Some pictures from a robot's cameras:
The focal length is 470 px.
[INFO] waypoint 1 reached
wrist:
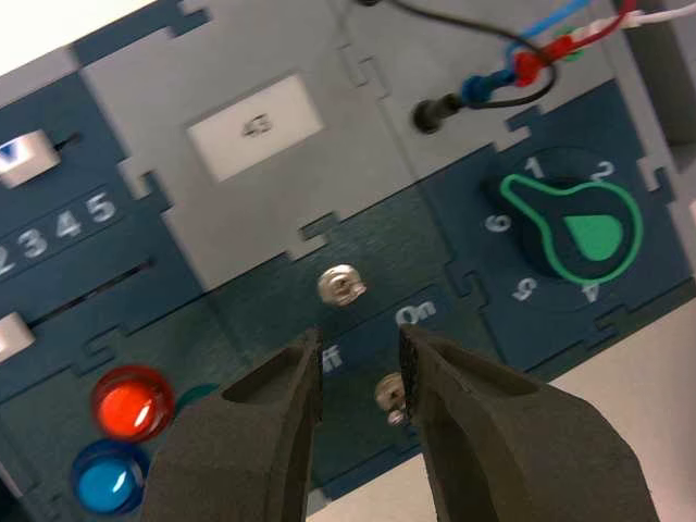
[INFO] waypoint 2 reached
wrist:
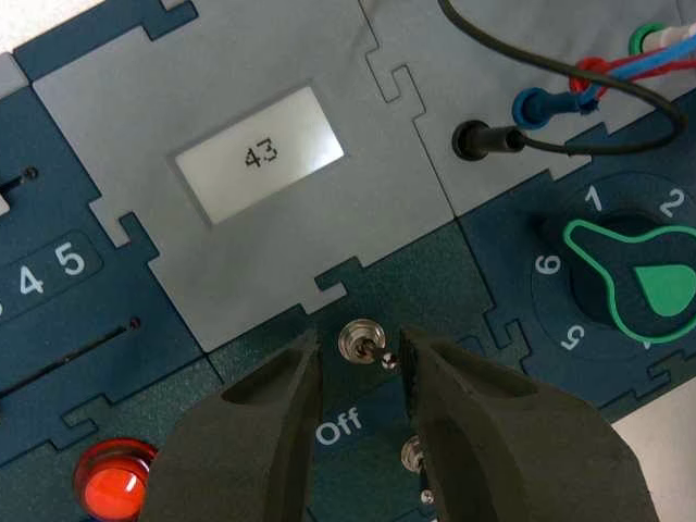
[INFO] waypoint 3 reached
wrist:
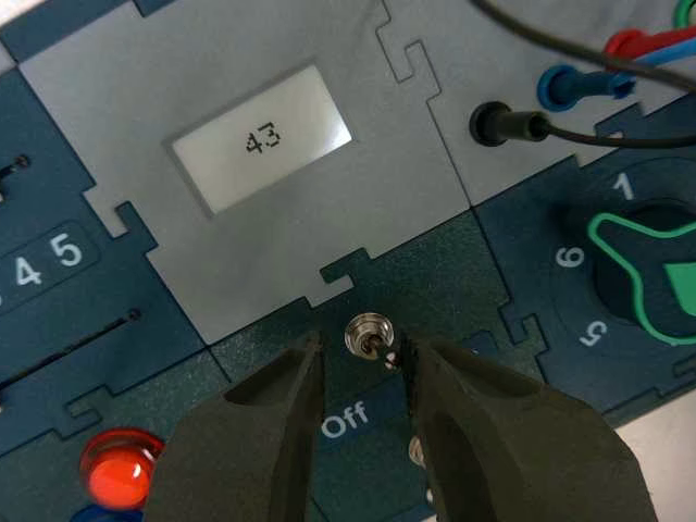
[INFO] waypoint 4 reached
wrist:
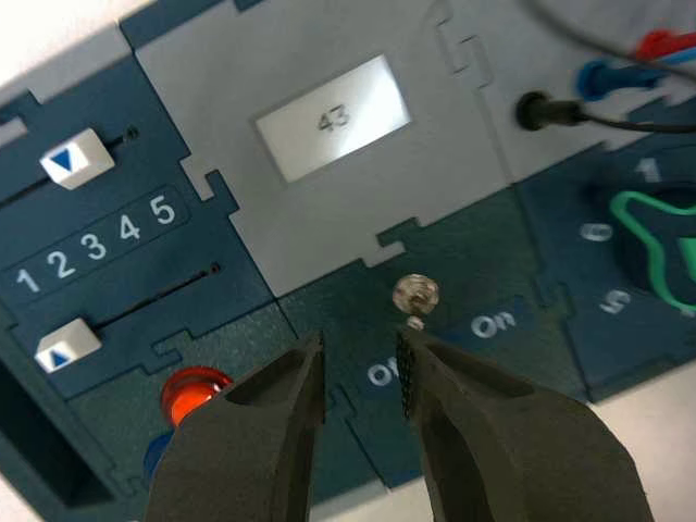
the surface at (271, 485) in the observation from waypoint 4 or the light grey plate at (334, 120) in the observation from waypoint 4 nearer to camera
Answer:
The surface at (271, 485) in the observation from waypoint 4.
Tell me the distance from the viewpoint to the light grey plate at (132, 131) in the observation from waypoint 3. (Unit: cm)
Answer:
Around 13.5 centimeters.
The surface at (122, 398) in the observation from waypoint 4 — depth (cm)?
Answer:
Around 19.0 centimeters.
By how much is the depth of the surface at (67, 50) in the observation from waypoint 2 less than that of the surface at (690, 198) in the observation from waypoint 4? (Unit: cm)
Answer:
3.6 centimeters.
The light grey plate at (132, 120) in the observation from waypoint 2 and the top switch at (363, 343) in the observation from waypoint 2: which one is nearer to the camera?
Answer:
The light grey plate.
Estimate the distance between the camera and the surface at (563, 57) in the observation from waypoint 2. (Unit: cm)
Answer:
Around 16.0 centimeters.
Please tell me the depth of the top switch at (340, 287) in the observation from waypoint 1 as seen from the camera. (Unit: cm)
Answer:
Around 19.9 centimeters.
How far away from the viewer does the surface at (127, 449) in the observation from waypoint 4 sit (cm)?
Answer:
Around 19.8 centimeters.
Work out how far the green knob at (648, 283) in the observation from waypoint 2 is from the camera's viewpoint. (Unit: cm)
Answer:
Around 16.0 centimeters.
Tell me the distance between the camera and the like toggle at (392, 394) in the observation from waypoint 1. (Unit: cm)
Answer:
Around 20.7 centimeters.
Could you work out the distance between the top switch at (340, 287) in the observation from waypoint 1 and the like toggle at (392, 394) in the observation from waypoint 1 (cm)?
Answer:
Around 5.3 centimeters.
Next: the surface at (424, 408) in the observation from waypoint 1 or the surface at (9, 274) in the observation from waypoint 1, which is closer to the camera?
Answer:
The surface at (424, 408) in the observation from waypoint 1.
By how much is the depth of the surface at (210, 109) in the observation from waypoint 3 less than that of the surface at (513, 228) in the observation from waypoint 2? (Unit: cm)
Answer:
3.4 centimeters.
